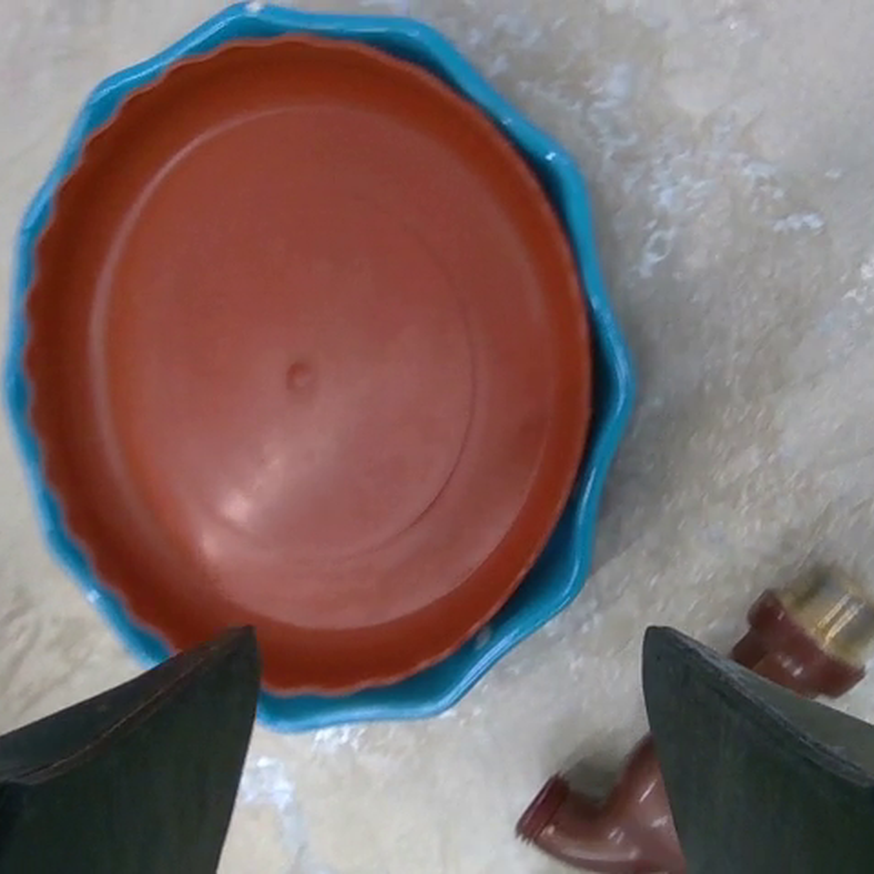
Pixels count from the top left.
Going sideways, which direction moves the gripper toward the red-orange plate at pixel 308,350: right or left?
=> left
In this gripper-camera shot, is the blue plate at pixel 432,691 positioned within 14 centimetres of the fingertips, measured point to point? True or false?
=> true
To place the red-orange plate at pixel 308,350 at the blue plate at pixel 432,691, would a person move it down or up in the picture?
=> down
